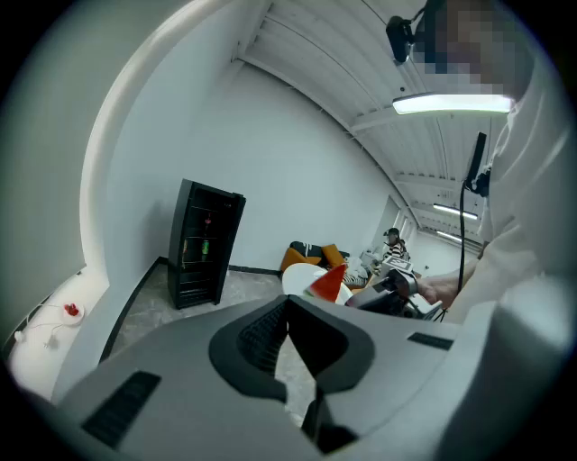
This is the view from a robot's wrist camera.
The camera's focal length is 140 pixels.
Give a pixel on the fridge, and its distance along the optical axis in cm. It may not be in the frame, in which case answer missing.
=> (204,242), 105cm
Pick the farther one: the spot at (242,154) or the spot at (334,176).
=> As for the spot at (242,154) and the spot at (334,176), the farther away is the spot at (334,176).
